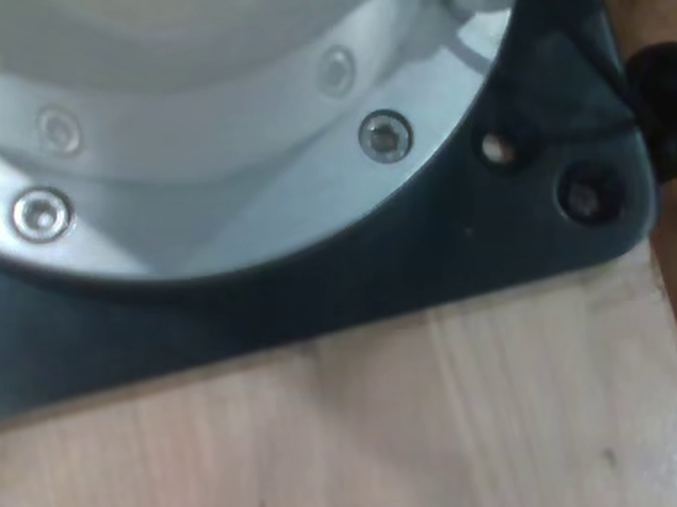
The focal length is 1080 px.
Query: the depth at the surface at (180, 308)?
Result: about 0.163 m
Query: Give the depth of the surface at (248, 269) relative to the camera.
Result: about 0.164 m
Query: In terms of depth, which comes first from the camera: the surface at (278, 253) or the surface at (595, 175)?
Result: the surface at (278, 253)
Query: How far from the camera would you say the surface at (100, 490) is?
Result: about 0.176 m
Query: Depth reading at the surface at (524, 82)?
Result: about 0.175 m
Query: What's the camera's distance to the surface at (125, 290)?
Result: about 0.164 m
